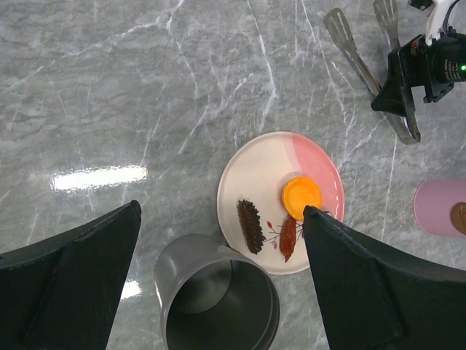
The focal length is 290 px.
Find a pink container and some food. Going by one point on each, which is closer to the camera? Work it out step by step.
Pink container: at (440, 197), depth ~ 46.9 cm
Food: at (250, 219), depth ~ 38.8 cm
Comparison: 38.8 < 46.9
Closer: food
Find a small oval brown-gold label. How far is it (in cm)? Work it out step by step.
Pixel: (459, 211)
Opposite edges: (458, 203), (458, 230)
Apparent span = 230 - 203 = 27 px
True span ~ 4.3 cm
Distance from the camera = focal length * true span / apparent span = 290 * 4.3 / 27 = 46.2 cm
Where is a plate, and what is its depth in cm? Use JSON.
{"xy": [256, 175], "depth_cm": 41.7}
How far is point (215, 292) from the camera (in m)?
0.39
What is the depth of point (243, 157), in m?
0.41
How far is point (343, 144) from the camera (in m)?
0.48
